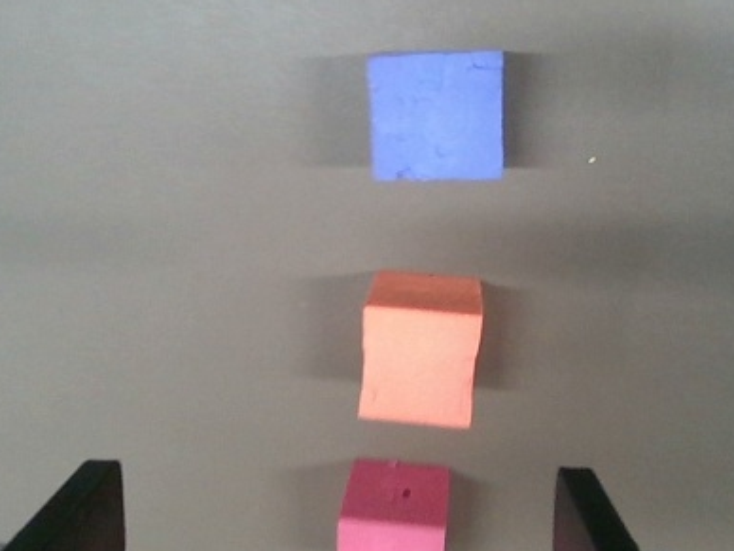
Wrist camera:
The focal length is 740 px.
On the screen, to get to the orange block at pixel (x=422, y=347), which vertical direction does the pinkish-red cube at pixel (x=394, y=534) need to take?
up
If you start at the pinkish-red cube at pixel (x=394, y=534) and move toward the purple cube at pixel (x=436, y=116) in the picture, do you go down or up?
up
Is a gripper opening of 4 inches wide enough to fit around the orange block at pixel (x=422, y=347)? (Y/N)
Y
